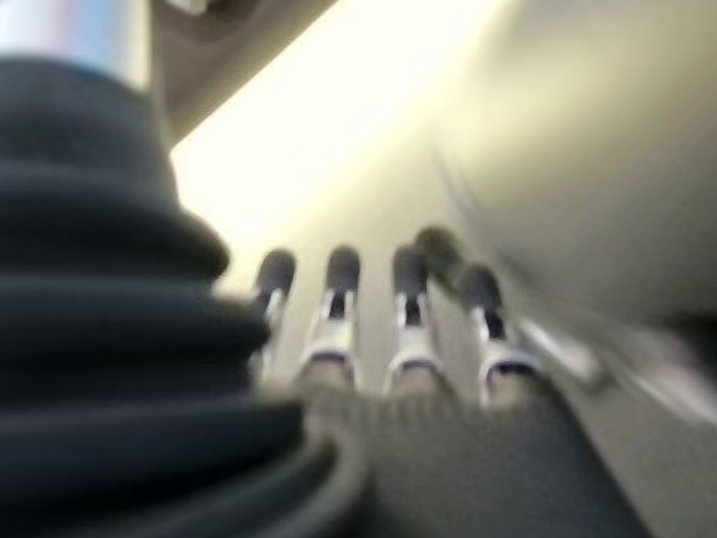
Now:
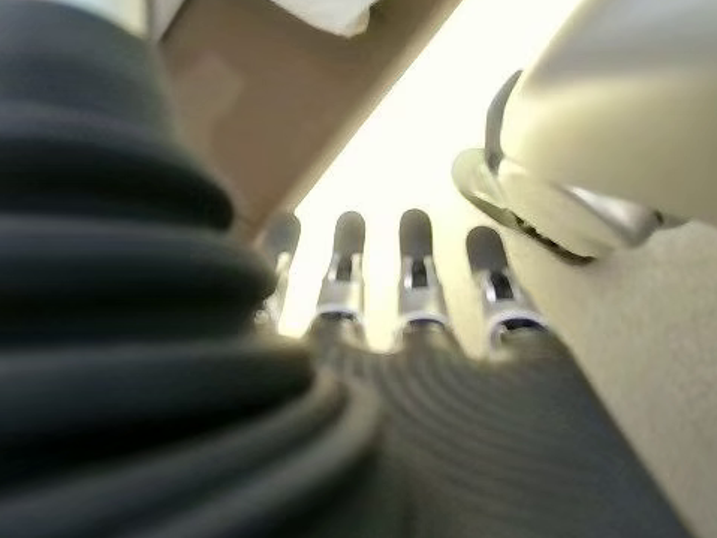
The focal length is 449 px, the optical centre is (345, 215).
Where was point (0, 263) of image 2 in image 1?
on the gripper
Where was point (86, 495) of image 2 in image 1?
on the gripper
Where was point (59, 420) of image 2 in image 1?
on the gripper
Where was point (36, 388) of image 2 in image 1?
on the gripper
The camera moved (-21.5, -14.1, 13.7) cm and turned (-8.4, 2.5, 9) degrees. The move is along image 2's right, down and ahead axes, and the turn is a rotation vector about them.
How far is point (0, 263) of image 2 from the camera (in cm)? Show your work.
Match in image 1: it moves with the camera, so can't triangulate
Depth ≈ 4.6 cm
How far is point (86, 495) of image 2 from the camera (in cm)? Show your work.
Match in image 1: it moves with the camera, so can't triangulate
Depth ≈ 4.6 cm
